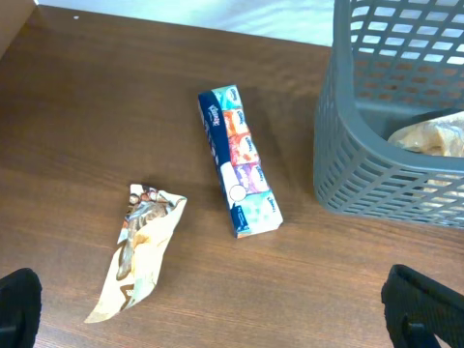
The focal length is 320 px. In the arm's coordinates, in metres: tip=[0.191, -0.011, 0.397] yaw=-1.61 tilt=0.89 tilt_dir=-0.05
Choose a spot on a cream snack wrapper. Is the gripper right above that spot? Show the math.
Cream snack wrapper: at (156, 207)
Going straight down, the gripper lands at: (221, 313)
Gap right in the image ≈ -0.102 m
Gap up in the image ≈ 0.146 m
Image right, in the arm's axes = (cos(yaw), sin(yaw)) = (cos(-1.61), sin(-1.61)) = (-0.039, -0.999)
Image up, in the arm's axes = (-sin(yaw), cos(yaw)) = (0.999, -0.039)
Move = gap right × image right + gap up × image up = -0.102 × (-0.039, -0.999) + 0.146 × (0.999, -0.039) = (0.150, 0.096) m
Goal = tip + move = (0.191, -0.011) + (0.150, 0.096) = (0.341, 0.085) m
Distance to move = √(0.150² + 0.096²) = 0.178 m
Lined up (within 0.02 m)? 0.178 ≥ 0.02, so no
